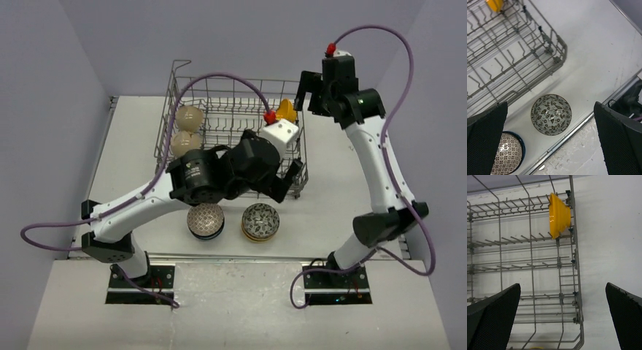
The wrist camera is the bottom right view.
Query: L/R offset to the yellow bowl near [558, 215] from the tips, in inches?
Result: left by 0.5
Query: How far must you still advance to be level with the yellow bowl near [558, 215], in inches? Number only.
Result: 9.2
